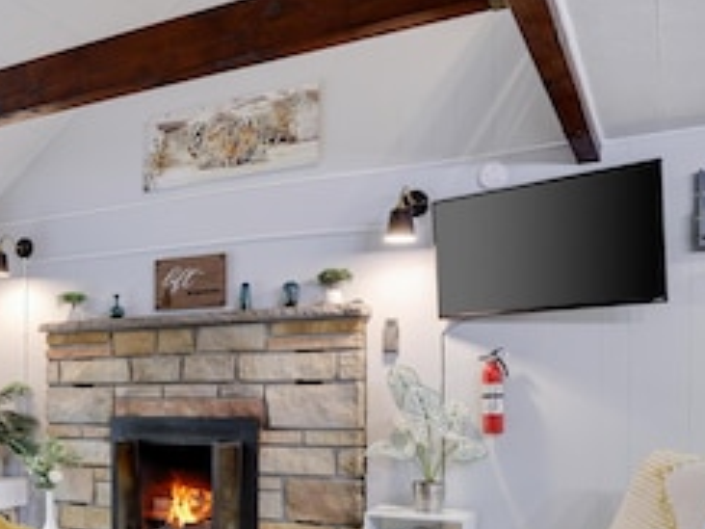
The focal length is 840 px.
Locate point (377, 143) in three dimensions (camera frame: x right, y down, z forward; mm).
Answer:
(75, -559, 4323)

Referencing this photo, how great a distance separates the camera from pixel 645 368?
12.5 ft

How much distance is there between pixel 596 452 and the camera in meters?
3.82

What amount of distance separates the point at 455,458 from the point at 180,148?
221 centimetres

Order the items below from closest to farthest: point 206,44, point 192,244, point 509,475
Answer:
1. point 206,44
2. point 509,475
3. point 192,244

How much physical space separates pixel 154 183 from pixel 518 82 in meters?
1.90

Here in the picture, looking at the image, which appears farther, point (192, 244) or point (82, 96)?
point (192, 244)

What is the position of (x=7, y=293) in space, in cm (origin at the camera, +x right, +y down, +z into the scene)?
(-218, 15, 505)

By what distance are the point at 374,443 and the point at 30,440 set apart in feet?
6.83

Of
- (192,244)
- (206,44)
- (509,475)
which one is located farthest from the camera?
(192,244)

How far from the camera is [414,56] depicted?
4.31m

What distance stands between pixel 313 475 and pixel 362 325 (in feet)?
2.53

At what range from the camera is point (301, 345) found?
4248mm

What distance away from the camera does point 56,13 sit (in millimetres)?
4175

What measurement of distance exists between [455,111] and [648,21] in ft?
4.82

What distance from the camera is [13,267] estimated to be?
16.5 feet

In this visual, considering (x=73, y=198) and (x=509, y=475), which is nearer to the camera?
(x=509, y=475)

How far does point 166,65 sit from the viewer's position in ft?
10.6

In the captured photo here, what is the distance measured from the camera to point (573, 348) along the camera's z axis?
12.8 ft

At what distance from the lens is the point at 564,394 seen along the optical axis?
12.7 feet

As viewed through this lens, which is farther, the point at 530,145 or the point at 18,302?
the point at 18,302

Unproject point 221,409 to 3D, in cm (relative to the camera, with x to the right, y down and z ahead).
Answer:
(-69, 75, 434)

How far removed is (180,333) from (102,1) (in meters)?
1.73
